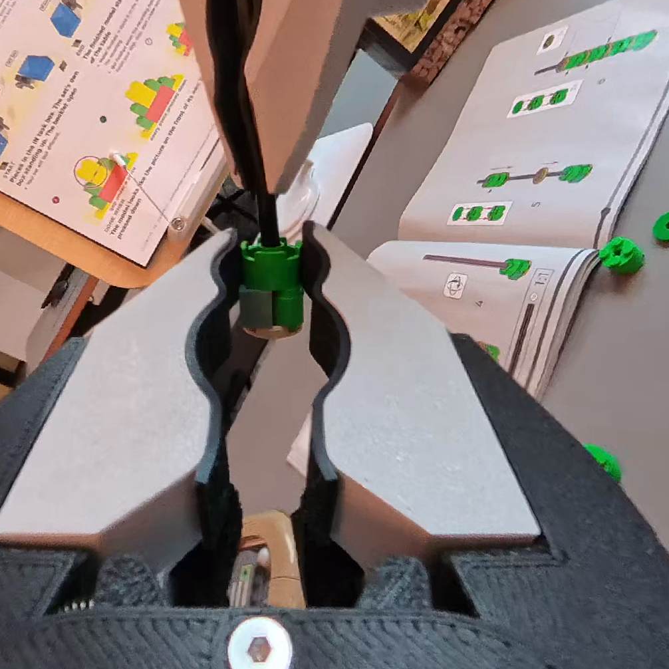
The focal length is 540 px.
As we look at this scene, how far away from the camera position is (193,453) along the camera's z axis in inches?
2.92

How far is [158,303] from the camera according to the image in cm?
10.0

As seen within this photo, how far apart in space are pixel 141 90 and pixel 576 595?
1.692ft

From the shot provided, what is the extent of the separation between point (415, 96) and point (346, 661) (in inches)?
21.76

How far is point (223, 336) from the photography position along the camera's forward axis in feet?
0.351

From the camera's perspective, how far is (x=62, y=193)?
1.478 ft

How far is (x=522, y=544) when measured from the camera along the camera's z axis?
2.73 inches

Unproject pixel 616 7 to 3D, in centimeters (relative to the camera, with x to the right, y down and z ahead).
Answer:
(18.6, -22.4, 36.3)

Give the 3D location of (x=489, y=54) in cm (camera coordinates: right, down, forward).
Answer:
(12.9, -24.4, 45.3)

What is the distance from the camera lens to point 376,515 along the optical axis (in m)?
0.071

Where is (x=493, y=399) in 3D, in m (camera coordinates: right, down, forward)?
(0.023, 0.009, 0.087)

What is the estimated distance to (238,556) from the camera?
0.331 meters

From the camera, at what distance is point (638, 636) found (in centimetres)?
6.2

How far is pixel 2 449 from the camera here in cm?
7.2

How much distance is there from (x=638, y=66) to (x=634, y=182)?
9.0 cm
